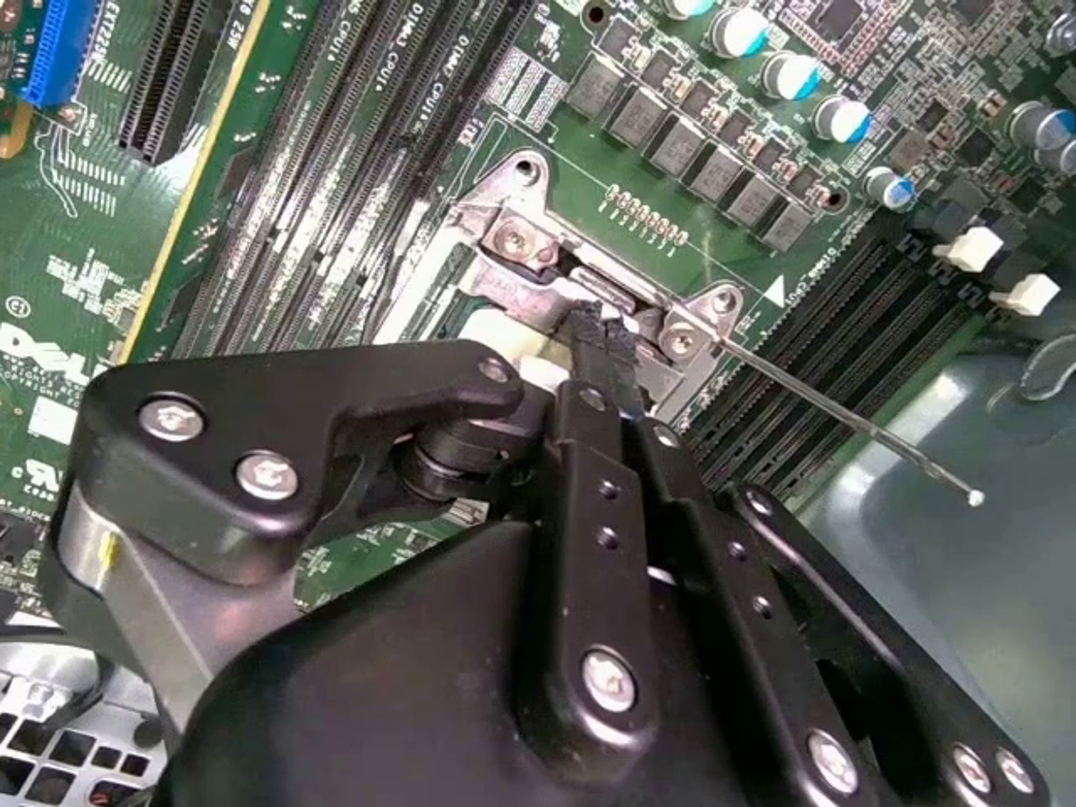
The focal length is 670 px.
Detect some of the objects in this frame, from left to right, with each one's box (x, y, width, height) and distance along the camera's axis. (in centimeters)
- green motherboard: [0, 0, 1076, 523]; 13.8 cm
- blue connector: [18, 0, 80, 108]; 11.8 cm
- black expansion slot: [118, 0, 116, 165]; 12.2 cm
- black expansion slot: [173, 0, 190, 358]; 13.2 cm
- black memory slot: [212, 2, 220, 351]; 13.7 cm
- black expansion slot: [219, 3, 238, 350]; 13.1 cm
- black memory slot: [274, 0, 259, 348]; 13.2 cm
- black expansion slot: [316, 0, 220, 346]; 14.0 cm
- thin metal rod: [676, 306, 309, 202]; 16.3 cm
- black expansion slot: [686, 214, 291, 284]; 16.0 cm
- silver cylindrical capacitor: [709, 8, 59, 51]; 12.3 cm
- silver cylindrical capacitor: [762, 52, 58, 49]; 12.7 cm
- silver cylindrical capacitor: [812, 94, 59, 51]; 13.2 cm
- silver cylindrical capacitor: [864, 166, 54, 46]; 14.0 cm
- white plastic connector: [933, 227, 71, 47]; 13.7 cm
- white plastic connector: [990, 274, 71, 42]; 14.2 cm
- silver cylindrical capacitor: [1009, 101, 67, 50]; 13.7 cm

